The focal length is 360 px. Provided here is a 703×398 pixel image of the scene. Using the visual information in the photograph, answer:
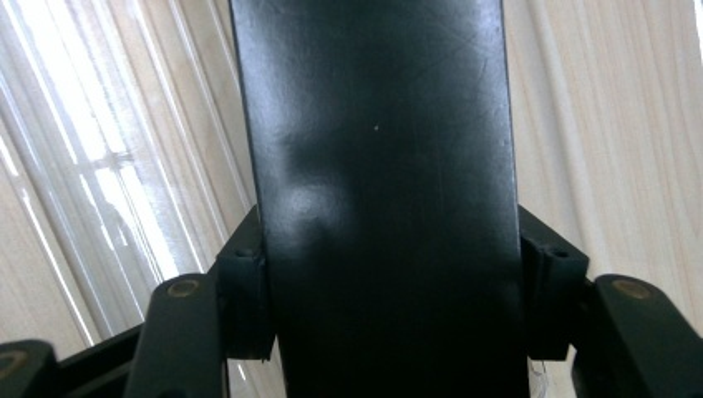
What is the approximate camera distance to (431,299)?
0.07 metres

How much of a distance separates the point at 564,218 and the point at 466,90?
106 mm

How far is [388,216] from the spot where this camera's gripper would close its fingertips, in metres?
0.04

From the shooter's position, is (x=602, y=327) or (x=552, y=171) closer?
(x=602, y=327)

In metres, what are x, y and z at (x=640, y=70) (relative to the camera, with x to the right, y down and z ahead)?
(0.121, -0.054, 0.149)

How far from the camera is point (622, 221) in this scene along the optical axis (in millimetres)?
155

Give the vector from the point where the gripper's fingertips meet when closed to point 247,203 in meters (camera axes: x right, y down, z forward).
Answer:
(-0.044, -0.005, 0.011)

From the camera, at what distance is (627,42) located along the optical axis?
0.482ft

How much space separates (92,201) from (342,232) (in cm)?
9.2

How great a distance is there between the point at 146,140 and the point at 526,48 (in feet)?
0.46

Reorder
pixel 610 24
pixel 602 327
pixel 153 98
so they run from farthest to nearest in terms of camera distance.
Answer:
pixel 610 24 → pixel 153 98 → pixel 602 327

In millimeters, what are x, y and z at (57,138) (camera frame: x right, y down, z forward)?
(-91, -19, 111)

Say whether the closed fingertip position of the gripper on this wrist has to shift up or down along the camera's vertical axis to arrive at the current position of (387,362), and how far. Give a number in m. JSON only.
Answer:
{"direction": "down", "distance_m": 0.027}

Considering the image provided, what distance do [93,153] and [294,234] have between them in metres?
0.08

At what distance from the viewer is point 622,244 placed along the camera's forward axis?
156mm

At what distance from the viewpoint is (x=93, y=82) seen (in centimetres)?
11.1

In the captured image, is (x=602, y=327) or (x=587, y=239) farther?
(x=587, y=239)

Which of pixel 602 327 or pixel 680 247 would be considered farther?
pixel 680 247

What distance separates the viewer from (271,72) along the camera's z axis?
0.07 m

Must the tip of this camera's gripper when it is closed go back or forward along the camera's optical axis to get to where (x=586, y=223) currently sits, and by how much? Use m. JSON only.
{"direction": "forward", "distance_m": 0.039}

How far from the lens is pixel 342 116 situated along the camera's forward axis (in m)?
0.07

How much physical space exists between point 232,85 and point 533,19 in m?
0.12

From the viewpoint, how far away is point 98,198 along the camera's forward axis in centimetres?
11.5

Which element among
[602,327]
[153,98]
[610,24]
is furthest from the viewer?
[610,24]

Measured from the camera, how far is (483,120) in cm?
7.2

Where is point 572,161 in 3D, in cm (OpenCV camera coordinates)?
(9.1, -1.5, 14.7)

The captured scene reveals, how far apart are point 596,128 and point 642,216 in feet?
0.15
